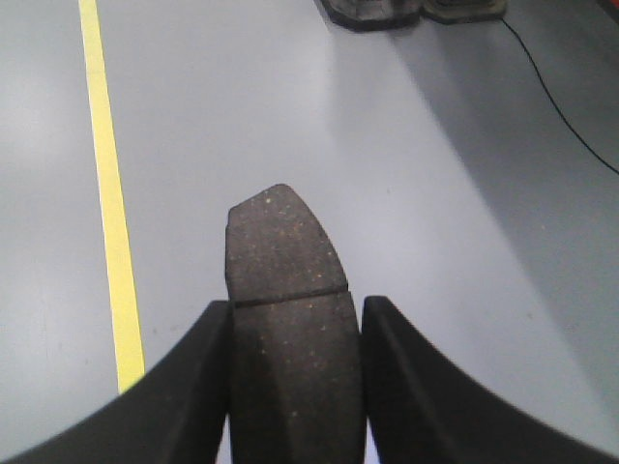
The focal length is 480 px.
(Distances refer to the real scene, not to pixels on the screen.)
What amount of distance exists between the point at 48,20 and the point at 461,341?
157.4 cm

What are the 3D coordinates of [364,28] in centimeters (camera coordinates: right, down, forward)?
(23.1, -65.9, 172.0)

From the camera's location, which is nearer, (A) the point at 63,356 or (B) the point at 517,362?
(A) the point at 63,356

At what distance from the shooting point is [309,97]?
1.517 meters

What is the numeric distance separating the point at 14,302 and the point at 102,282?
18.0cm

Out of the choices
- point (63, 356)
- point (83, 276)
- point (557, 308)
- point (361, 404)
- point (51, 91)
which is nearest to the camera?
point (361, 404)

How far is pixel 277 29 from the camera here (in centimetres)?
168.3

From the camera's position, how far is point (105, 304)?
107.5 centimetres

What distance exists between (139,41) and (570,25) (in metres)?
1.624

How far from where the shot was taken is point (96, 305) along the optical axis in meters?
1.070

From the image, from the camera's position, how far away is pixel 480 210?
1350 mm

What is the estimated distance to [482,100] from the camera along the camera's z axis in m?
1.605

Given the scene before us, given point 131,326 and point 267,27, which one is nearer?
point 131,326

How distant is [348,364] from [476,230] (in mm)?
1284

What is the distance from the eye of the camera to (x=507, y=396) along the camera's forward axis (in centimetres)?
107.0

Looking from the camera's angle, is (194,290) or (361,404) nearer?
(361,404)

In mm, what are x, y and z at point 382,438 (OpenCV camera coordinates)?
(17, 47, 99)

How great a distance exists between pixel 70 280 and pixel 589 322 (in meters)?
1.251

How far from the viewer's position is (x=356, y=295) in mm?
1169

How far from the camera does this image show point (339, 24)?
1732 mm

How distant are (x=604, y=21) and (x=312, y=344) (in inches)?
91.18

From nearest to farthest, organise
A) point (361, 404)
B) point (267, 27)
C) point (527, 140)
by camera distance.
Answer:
point (361, 404) < point (527, 140) < point (267, 27)

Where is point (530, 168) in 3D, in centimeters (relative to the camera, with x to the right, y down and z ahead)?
(70.0, -13.2, 146.0)
